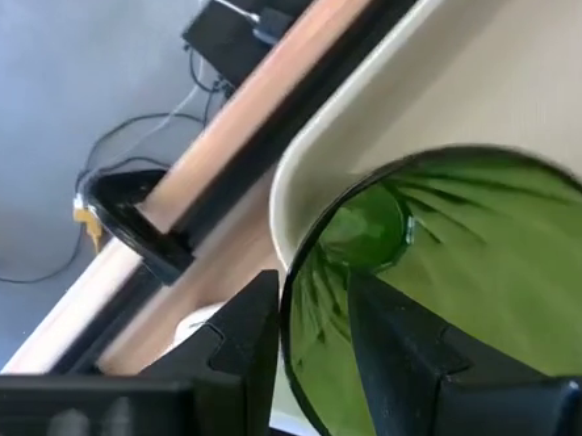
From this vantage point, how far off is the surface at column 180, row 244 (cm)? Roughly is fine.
26 centimeters
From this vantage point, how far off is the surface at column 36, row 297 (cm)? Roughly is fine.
118 centimeters
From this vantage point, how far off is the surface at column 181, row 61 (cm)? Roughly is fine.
103 centimeters
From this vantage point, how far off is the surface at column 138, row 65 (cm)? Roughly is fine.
104 centimeters
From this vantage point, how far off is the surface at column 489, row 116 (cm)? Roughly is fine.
25 centimeters
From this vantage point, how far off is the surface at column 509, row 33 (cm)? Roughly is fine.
24 centimeters
